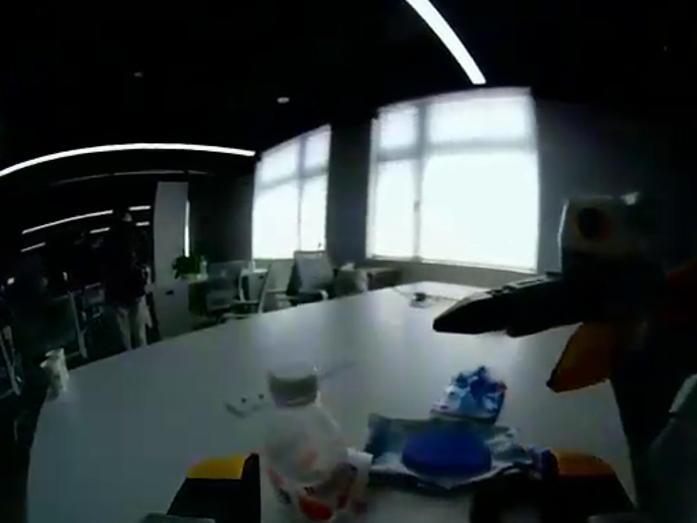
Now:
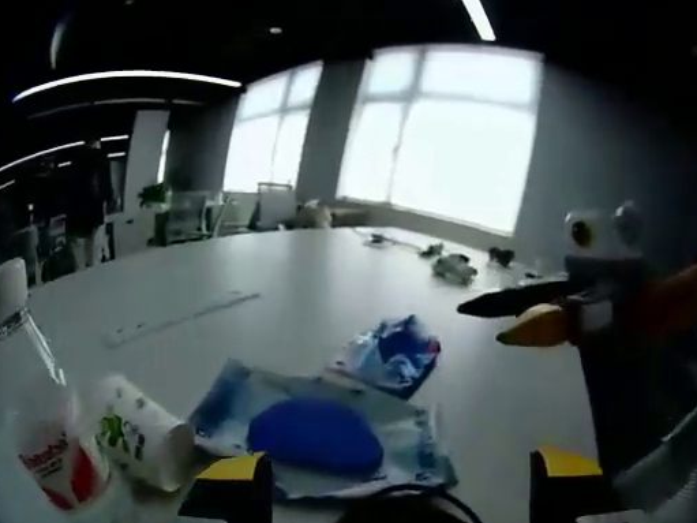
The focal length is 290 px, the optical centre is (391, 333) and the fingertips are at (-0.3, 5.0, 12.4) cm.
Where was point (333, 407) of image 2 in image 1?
[455, 433]
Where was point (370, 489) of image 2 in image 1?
[493, 473]
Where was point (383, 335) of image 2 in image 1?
[468, 383]
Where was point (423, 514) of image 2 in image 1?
[524, 483]
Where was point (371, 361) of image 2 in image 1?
[465, 402]
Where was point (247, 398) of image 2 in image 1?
[394, 436]
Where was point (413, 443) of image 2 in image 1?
[507, 447]
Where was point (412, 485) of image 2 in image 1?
[517, 465]
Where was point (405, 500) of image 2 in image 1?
[513, 476]
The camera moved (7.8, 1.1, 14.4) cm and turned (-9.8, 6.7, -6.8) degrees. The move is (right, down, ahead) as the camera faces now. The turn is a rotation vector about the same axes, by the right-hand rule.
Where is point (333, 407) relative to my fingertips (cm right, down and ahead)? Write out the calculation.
In image 1: (455, 433)
Lens distortion: small
With the camera's turn undone = (455, 433) rotated by (9.8, -6.7, 6.8) degrees = (410, 383)
Shift in x = 410 - 333 = 77 px
Pixels from centre = 410 - 391 = 19 px
Depth = (focal length * move right - pixels from centre * move ahead) / shift = (290 * 7.8 - 19 * 14.4) / 77 = (2262 - 273.6) / 77 = 1988.4 / 77 = 25.8 cm
Right of the camera ~ -5.3 cm
Down from the camera ~ 6.8 cm
From the fingertips = (right, down, depth) - fingertips = (-5.3, 6.8, 25.8) - (-0.3, 5.0, 12.4) = (-5.0, 1.8, 13.4) cm
Between the fingers? no
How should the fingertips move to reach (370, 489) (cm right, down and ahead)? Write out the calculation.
In image 1: (493, 473)
Lens distortion: too large to triangulate
Depth ~ 18.2 cm
Right of the camera ~ -1.5 cm
Down from the camera ~ 10.9 cm
From the fingertips = (right, down, depth) - fingertips = (-1.5, 10.9, 18.2) - (-0.3, 5.0, 12.4) = (-1.2, 5.9, 5.8) cm
Between the fingers? no
